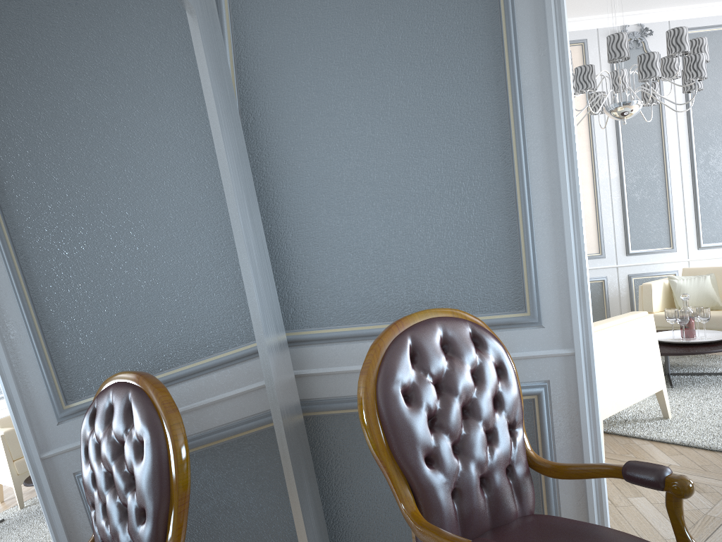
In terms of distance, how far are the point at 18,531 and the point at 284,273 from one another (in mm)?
1258

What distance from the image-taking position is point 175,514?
81 cm

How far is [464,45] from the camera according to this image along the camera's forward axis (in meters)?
1.71

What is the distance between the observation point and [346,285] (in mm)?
1743

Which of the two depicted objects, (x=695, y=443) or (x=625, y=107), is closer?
(x=695, y=443)

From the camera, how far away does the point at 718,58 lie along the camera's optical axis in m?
5.19

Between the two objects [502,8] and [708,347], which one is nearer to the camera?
[502,8]

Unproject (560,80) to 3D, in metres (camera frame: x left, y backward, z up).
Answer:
(-0.55, -1.71, 0.49)

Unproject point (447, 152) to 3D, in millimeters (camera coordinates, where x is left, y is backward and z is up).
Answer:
(-238, -1721, 295)

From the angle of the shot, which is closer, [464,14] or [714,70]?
[464,14]

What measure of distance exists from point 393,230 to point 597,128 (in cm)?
413

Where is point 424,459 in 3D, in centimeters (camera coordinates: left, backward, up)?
(-14, -136, -43)

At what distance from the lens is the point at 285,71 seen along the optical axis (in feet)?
5.71

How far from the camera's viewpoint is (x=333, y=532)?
1.76m

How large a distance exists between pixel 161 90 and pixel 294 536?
0.97 m

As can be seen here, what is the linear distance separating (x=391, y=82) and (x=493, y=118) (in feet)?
0.97

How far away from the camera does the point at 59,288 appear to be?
25.4 inches

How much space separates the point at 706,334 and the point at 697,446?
1558 millimetres

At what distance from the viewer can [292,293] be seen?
175 centimetres

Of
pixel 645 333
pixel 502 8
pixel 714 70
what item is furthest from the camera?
pixel 714 70

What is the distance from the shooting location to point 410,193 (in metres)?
1.73

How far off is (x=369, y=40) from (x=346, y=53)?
0.07 m

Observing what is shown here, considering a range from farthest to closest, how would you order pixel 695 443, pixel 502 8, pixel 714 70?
pixel 714 70, pixel 695 443, pixel 502 8
